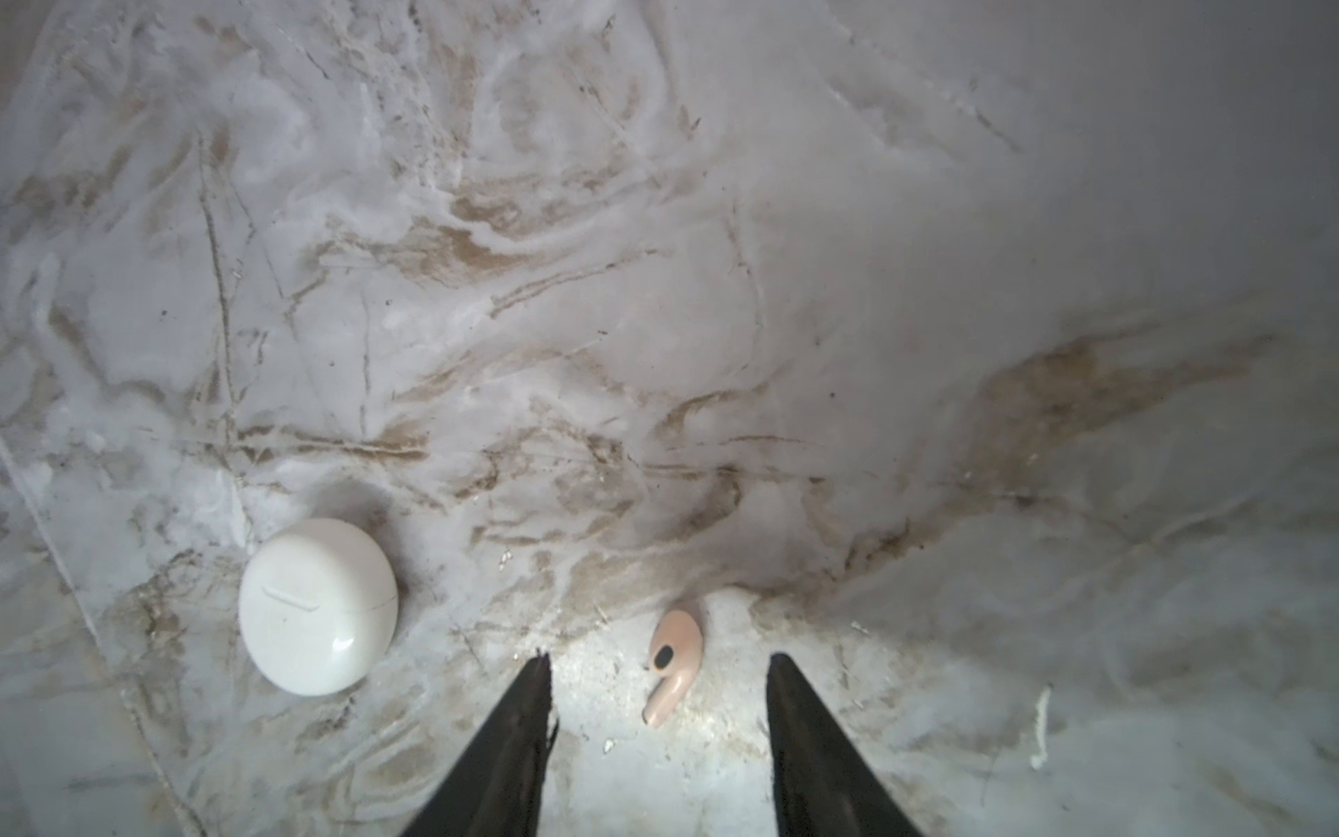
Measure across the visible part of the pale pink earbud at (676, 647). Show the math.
True size ~ 2.9 cm
Edges: (669, 714), (680, 610)
Size in the image = sqrt((680 - 669)**2 + (714 - 610)**2) = 105 px
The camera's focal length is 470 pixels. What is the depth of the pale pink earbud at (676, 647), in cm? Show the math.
Depth = focal length * true size / size in the image = 470 * 2.9 / 105 = 13.0 cm
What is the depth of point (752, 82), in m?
0.12
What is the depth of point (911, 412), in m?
0.12
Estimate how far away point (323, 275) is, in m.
0.16
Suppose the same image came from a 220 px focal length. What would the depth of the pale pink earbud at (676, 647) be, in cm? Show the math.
Depth = focal length * true size / size in the image = 220 * 2.9 / 105 = 6.1 cm
